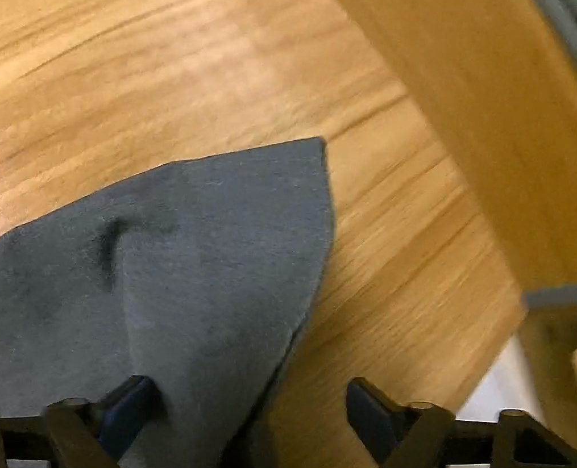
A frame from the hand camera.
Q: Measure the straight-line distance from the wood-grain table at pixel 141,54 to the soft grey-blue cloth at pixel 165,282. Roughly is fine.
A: Approx. 13 cm.
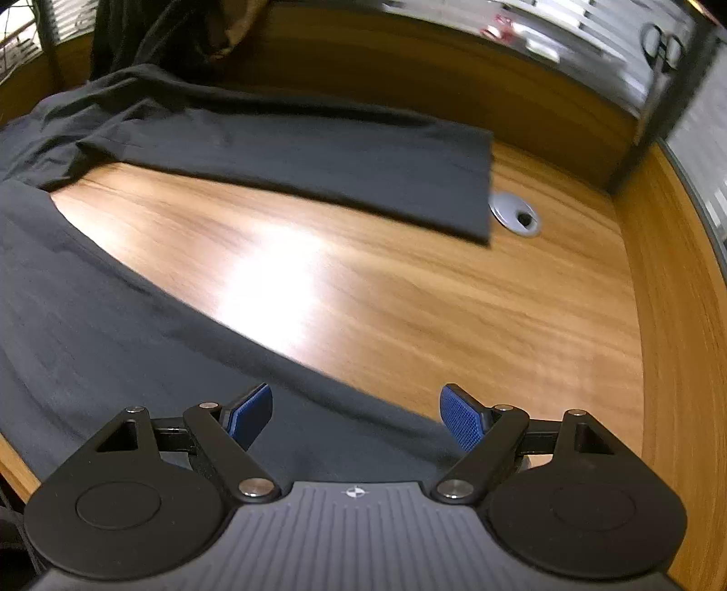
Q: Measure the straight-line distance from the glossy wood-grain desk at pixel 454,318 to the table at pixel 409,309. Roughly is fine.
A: Approx. 4 cm.
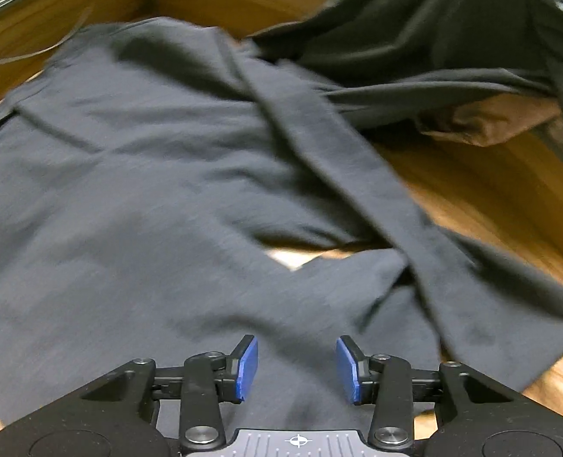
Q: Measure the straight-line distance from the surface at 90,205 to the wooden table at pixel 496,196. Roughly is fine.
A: Approx. 55 cm.
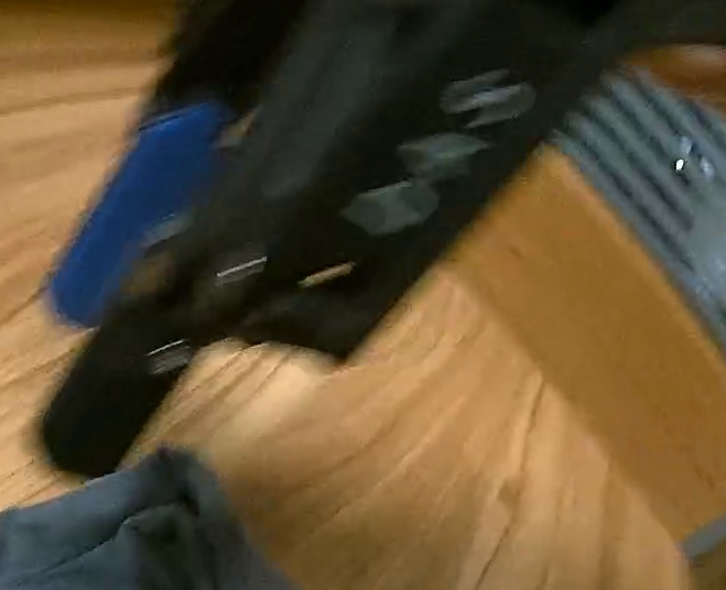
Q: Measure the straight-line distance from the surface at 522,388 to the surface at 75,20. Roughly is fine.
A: Approx. 37 cm.
